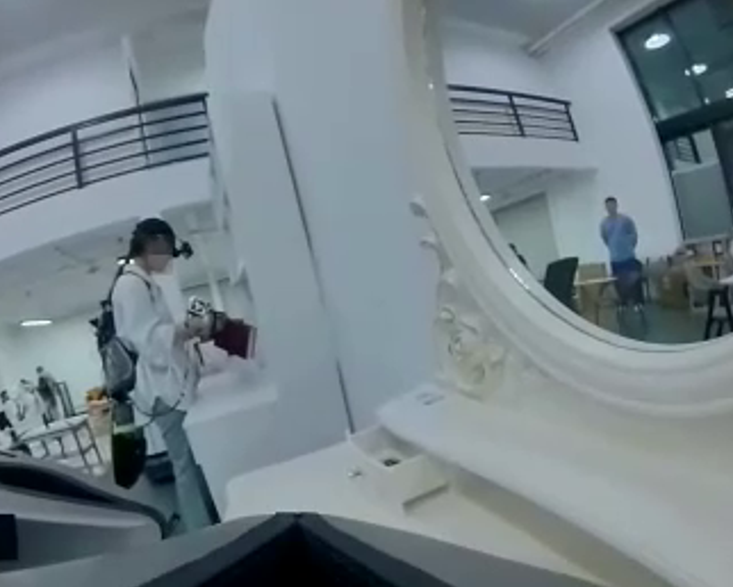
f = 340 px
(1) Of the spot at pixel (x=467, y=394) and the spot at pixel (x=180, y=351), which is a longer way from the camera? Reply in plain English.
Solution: When the spot at pixel (x=467, y=394) and the spot at pixel (x=180, y=351) are compared by camera distance, the farther is the spot at pixel (x=180, y=351).
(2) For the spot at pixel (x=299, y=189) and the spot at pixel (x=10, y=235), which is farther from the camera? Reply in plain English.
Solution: Looking at the spot at pixel (x=299, y=189) and the spot at pixel (x=10, y=235), the one further back is the spot at pixel (x=10, y=235).
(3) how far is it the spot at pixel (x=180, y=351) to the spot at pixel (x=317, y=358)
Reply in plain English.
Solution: The spot at pixel (x=180, y=351) and the spot at pixel (x=317, y=358) are 1.9 ft apart.
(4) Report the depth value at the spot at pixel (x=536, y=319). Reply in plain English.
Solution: The spot at pixel (x=536, y=319) has a depth from the camera of 1.3 ft.
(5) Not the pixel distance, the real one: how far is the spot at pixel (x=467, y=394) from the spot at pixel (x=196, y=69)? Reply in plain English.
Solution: Measured in 3D, the distance from the spot at pixel (x=467, y=394) to the spot at pixel (x=196, y=69) is 15.2 ft.
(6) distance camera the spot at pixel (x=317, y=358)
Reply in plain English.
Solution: Relative to the camera, the spot at pixel (x=317, y=358) sits at a depth of 4.0 ft.
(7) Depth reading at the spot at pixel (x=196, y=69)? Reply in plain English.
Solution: The estimated depth of the spot at pixel (x=196, y=69) from the camera is 11.5 ft.
